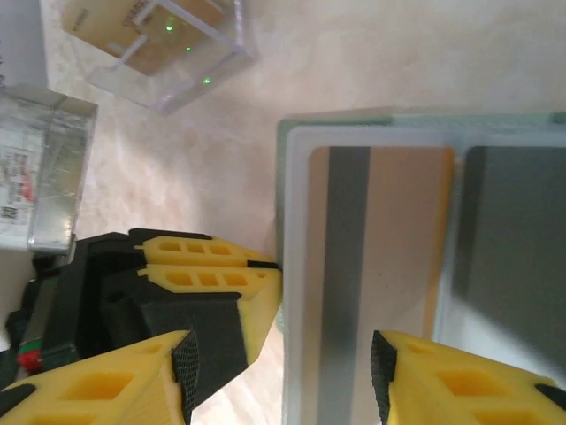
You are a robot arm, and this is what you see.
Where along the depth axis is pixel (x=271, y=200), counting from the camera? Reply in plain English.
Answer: That's 17.2 cm.
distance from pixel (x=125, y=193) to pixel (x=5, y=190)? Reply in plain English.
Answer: It comes to 22.7 cm.
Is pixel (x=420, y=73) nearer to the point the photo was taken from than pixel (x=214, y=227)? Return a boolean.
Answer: true
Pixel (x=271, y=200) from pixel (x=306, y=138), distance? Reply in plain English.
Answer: 4.0 cm or so.
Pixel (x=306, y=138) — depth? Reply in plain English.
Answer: Looks like 14.5 cm.
